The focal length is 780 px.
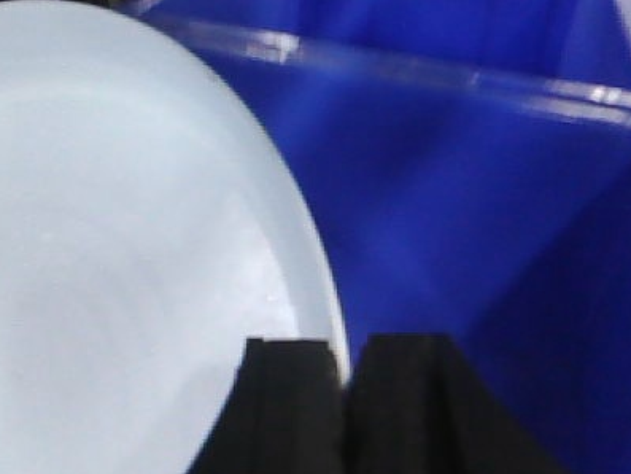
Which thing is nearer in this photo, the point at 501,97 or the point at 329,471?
the point at 329,471

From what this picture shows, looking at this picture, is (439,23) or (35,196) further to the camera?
(439,23)

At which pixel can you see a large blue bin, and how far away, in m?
[549, 250], 0.466 m

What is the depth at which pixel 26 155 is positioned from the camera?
0.178 meters

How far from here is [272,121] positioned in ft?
1.514

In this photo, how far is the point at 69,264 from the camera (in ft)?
0.593

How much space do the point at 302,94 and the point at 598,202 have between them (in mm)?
179

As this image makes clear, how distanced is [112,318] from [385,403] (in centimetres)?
9.6

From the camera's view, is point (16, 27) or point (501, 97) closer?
point (16, 27)

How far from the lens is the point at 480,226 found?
46.5 centimetres

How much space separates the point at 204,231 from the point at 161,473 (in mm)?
54

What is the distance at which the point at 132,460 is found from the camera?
18.1 centimetres

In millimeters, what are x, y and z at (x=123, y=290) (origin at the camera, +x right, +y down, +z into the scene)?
(-43, 12, 178)

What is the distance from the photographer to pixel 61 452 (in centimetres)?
18.5

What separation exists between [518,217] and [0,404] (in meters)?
0.332

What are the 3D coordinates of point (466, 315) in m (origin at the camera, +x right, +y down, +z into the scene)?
(0.095, 0.049, 0.499)

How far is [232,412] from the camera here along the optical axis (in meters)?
0.096

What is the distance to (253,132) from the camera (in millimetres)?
175

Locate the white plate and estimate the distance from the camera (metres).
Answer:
[40,298], 0.184 metres
